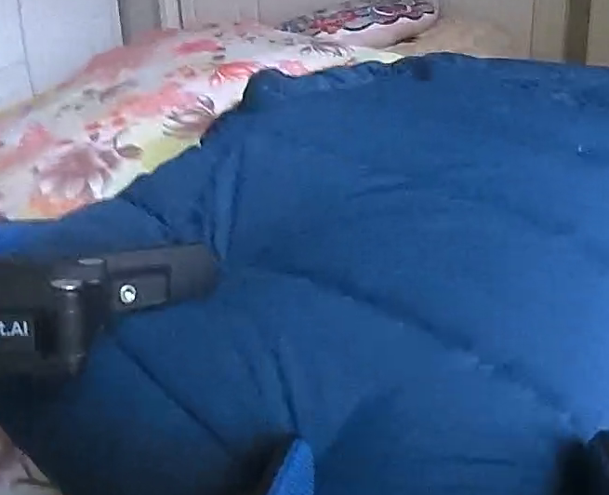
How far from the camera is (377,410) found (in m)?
0.126

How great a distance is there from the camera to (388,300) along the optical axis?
0.150 m

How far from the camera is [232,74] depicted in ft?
1.915

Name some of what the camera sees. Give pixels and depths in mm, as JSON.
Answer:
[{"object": "patterned pillow", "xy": [366, 22], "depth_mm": 1056}]

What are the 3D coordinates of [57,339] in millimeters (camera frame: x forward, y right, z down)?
(138, -65, 21)

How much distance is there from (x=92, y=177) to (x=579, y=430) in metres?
0.425

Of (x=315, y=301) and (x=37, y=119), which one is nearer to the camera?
(x=315, y=301)

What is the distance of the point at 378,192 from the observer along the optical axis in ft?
0.620

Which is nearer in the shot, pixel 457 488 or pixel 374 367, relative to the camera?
pixel 457 488

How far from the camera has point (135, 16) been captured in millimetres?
2174

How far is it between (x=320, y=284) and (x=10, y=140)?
0.498 meters

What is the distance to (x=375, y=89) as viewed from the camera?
269 millimetres

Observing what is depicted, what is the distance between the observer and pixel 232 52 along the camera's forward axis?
634 mm

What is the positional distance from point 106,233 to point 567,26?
114.5 centimetres

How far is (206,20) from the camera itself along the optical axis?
5.920ft

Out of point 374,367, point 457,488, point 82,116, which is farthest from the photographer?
point 82,116

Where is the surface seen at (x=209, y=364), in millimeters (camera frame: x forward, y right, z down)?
(146, -25, 29)

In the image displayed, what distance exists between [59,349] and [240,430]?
0.171 feet
